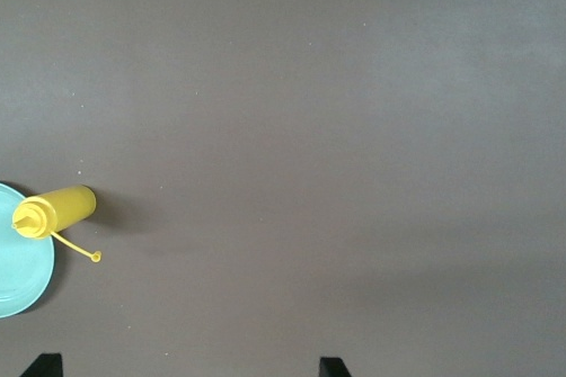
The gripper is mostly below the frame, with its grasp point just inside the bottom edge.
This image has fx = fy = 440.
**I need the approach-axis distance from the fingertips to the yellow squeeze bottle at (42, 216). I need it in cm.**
30.7 cm

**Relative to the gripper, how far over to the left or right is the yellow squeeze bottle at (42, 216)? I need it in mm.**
left by 180 mm

